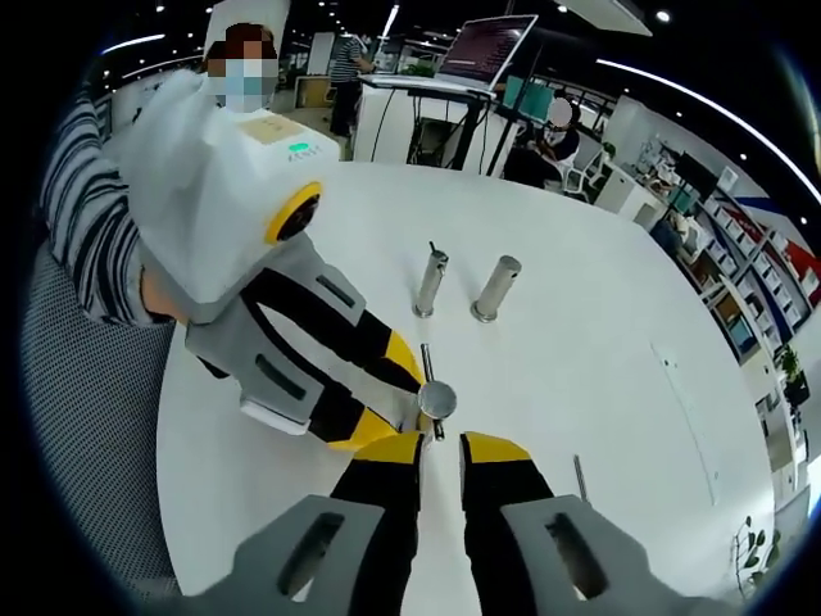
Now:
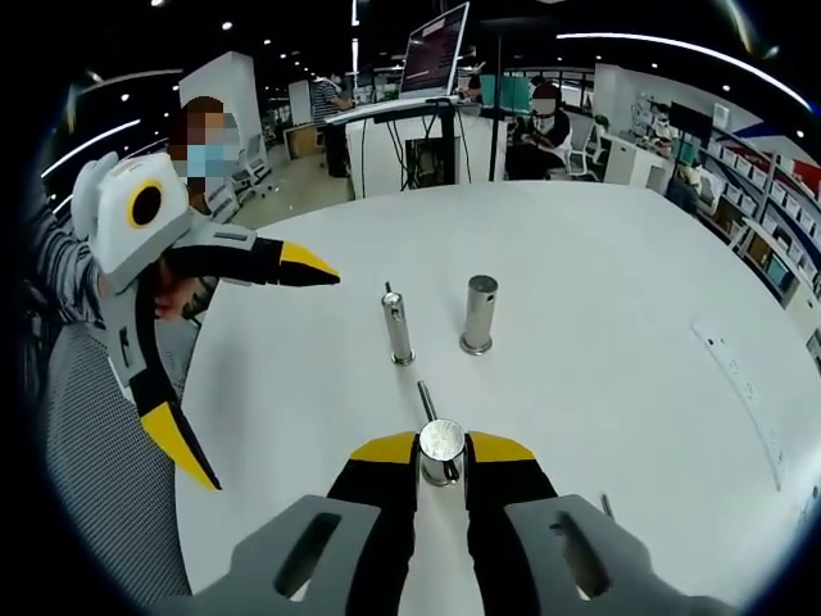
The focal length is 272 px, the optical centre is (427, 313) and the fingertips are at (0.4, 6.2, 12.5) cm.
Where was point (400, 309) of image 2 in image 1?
[444, 267]
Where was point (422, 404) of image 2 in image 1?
[423, 365]
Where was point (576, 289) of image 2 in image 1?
[565, 291]
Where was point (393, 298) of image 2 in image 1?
[443, 255]
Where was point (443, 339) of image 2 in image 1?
[456, 302]
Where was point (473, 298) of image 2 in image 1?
[499, 273]
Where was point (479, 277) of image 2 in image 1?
[507, 257]
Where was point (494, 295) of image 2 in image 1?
[517, 274]
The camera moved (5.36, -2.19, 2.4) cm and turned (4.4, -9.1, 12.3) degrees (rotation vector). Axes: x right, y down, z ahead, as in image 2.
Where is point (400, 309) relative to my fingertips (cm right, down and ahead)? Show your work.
In image 1: (444, 267)
Lens distortion: small
With the camera's turn undone = (444, 267) rotated by (-4.4, 9.1, -12.3) degrees = (479, 280)
Parallax in x = 479 - 400 = 79 px
Pixels from centre = 479 - 427 = 52 px
Depth = (focal length × move right - pixels from centre × move ahead) / parallax = (272 × 5.36 - 52 × 2.4) / 79 = (1457.92 - 124.8) / 79 = 1333.12 / 79 = 16.9 cm
Right of the camera = (x - centre x) × depth / focal length = (400 - 427) × 16.9 / 272 = -1.7 cm
Down from the camera = (y - centre y) × depth / focal length = (309 - 313) × 16.9 / 272 = -0.2 cm
From the fingertips = (right, down, depth) - fingertips = (-1.7, -0.2, 16.9) - (0.4, 6.2, 12.5) = (-2.1, -6.4, 4.4) cm
Between the fingers? no
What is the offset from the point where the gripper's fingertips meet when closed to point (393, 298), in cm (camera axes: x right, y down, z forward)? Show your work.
In image 1: (443, 255)
Lens distortion: small
With the camera's turn undone = (443, 255) rotated by (-4.4, 9.1, -12.3) degrees = (476, 269)
Parallax in x = 476 - 393 = 83 px
Pixels from centre = 476 - 427 = 49 px
Depth = (focal length × move right - pixels from centre × move ahead) / parallax = (272 × 5.36 - 49 × 2.4) / 83 = (1457.92 - 117.6) / 83 = 1340.32 / 83 = 16.1 cm
Right of the camera = (x - centre x) × depth / focal length = (393 - 427) × 16.1 / 272 = -2.0 cm
Down from the camera = (y - centre y) × depth / focal length = (298 - 313) × 16.1 / 272 = -0.9 cm
From the fingertips = (right, down, depth) - fingertips = (-2.0, -0.9, 16.1) - (0.4, 6.2, 12.5) = (-2.4, -7.1, 3.6) cm
Between the fingers? no
